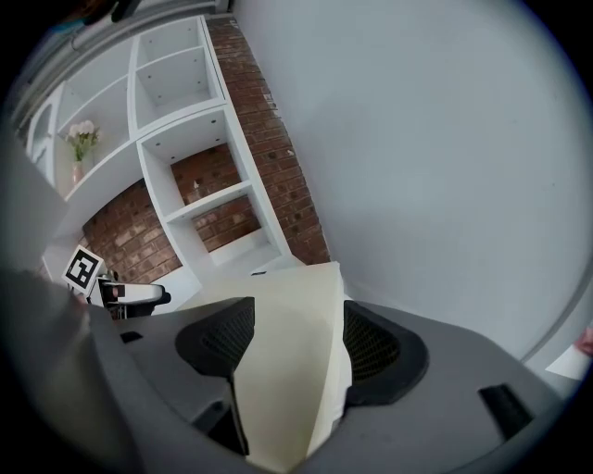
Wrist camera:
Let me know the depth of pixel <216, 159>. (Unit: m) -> 0.563
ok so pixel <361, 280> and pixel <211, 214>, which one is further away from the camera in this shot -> pixel <361, 280>
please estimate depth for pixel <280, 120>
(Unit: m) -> 0.651
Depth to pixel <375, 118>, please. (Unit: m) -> 0.295
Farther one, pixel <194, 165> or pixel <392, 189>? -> pixel <194, 165>
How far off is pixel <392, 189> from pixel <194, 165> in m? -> 0.805
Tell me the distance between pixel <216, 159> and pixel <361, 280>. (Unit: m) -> 0.976
